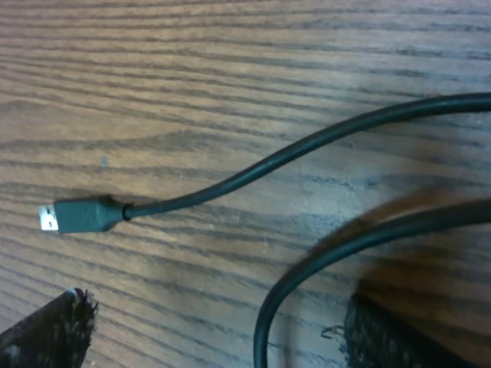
The horizontal and vertical correction to target the plug at column 92, row 214 is 5 centimetres to the left and 0 centimetres up.
From the lens, the plug at column 92, row 214 is about 14 centimetres away.
